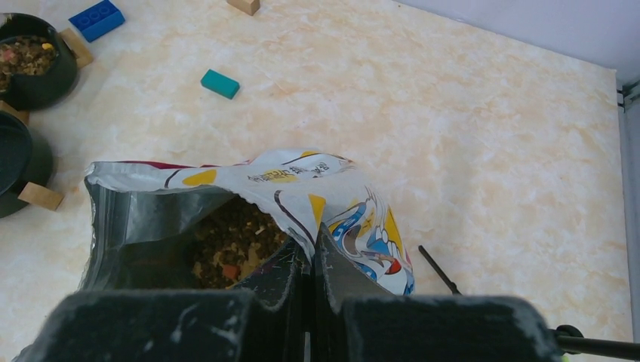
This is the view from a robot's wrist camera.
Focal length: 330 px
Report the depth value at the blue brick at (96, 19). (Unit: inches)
Roughly 19 in.
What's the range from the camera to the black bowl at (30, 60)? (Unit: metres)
Roughly 0.42 m.
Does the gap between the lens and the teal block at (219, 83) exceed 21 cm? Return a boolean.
True
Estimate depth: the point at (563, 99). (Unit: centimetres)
Roughly 55 cm.
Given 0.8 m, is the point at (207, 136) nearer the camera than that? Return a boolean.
True
